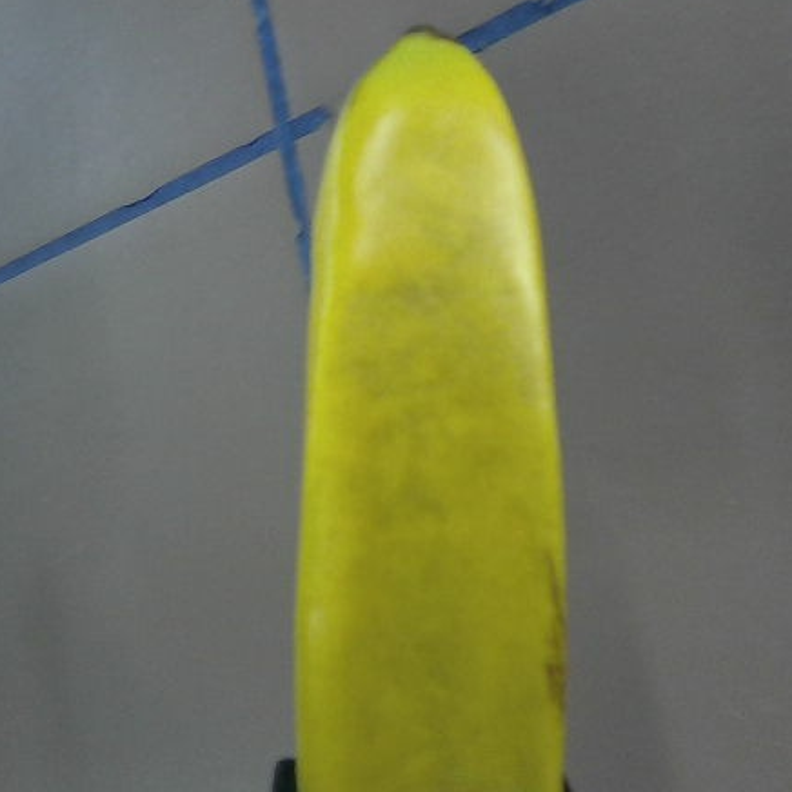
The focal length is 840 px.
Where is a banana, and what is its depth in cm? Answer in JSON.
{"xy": [433, 633], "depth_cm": 10.7}
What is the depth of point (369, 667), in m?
0.11
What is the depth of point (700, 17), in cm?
28.7
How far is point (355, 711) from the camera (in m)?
0.11
